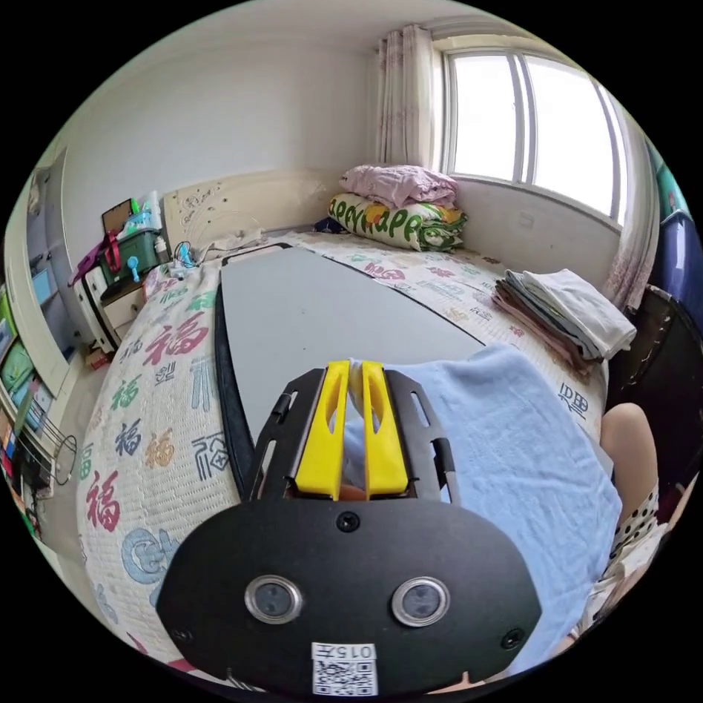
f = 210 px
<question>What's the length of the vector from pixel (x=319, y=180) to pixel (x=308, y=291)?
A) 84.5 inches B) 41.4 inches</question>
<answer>A</answer>
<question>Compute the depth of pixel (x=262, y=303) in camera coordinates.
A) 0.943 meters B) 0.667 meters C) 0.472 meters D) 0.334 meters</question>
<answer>B</answer>
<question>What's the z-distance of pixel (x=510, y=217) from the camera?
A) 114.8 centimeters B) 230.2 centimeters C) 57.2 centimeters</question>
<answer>A</answer>
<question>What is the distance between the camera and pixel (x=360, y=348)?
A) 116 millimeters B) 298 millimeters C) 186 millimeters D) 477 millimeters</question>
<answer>D</answer>
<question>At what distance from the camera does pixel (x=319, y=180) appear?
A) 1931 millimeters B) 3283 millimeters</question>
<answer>A</answer>
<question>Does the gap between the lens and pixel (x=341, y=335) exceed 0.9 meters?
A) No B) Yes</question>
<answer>A</answer>
